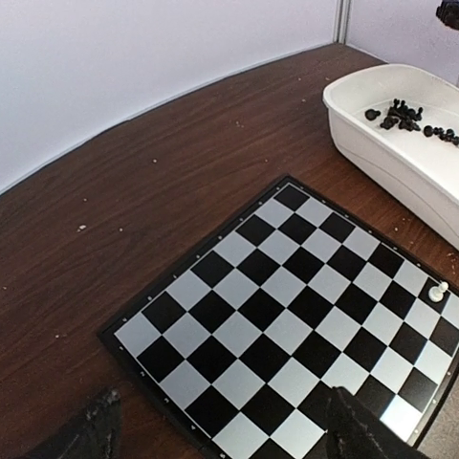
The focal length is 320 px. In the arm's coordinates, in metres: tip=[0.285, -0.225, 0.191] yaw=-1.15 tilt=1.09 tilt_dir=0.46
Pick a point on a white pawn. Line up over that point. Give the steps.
White pawn: pixel (437, 292)
Going straight down, the gripper lands at: (240, 433)
Offset right in the picture ≈ 0.202 m
Offset up in the picture ≈ 0.111 m
Picture right, in the arm's axes = (cos(yaw), sin(yaw)) = (cos(-1.15), sin(-1.15)) = (0.408, -0.913)
Picture up, in the arm's axes = (-sin(yaw), cos(yaw)) = (0.913, 0.408)
Move = offset right × picture right + offset up × picture up = 0.202 × (0.408, -0.913) + 0.111 × (0.913, 0.408) = (0.184, -0.139) m
Target = tip + move = (0.285, -0.225) + (0.184, -0.139) = (0.469, -0.364) m
Distance to move = √(0.184² + (-0.139)²) = 0.231 m
Lined up already (within 0.02 m)? 0.231 ≥ 0.02, so no
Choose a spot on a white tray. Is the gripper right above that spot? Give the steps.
White tray: pixel (428, 174)
Going straight down, the gripper lands at: (240, 433)
Offset right in the picture ≈ 0.205 m
Offset up in the picture ≈ 0.213 m
Picture right, in the arm's axes = (cos(yaw), sin(yaw)) = (cos(-1.15), sin(-1.15)) = (0.408, -0.913)
Picture up, in the arm's axes = (-sin(yaw), cos(yaw)) = (0.913, 0.408)
Move = offset right × picture right + offset up × picture up = 0.205 × (0.408, -0.913) + 0.213 × (0.913, 0.408) = (0.278, -0.100) m
Target = tip + move = (0.285, -0.225) + (0.278, -0.100) = (0.563, -0.325) m
Distance to move = √(0.278² + (-0.100)²) = 0.295 m
Lined up (within 0.02 m)? 0.295 ≥ 0.02, so no
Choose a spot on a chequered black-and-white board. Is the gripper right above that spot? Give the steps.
Chequered black-and-white board: pixel (296, 303)
Going straight down, the gripper lands at: (240, 433)
Offset right in the picture ≈ 0.053 m
Offset up in the picture ≈ 0.113 m
Picture right, in the arm's axes = (cos(yaw), sin(yaw)) = (cos(-1.15), sin(-1.15)) = (0.408, -0.913)
Picture up, in the arm's axes = (-sin(yaw), cos(yaw)) = (0.913, 0.408)
Move = offset right × picture right + offset up × picture up = 0.053 × (0.408, -0.913) + 0.113 × (0.913, 0.408) = (0.125, -0.002) m
Target = tip + move = (0.285, -0.225) + (0.125, -0.002) = (0.410, -0.227) m
Distance to move = √(0.125² + (-0.002)²) = 0.125 m
Lined up (within 0.02 m)? 0.125 ≥ 0.02, so no
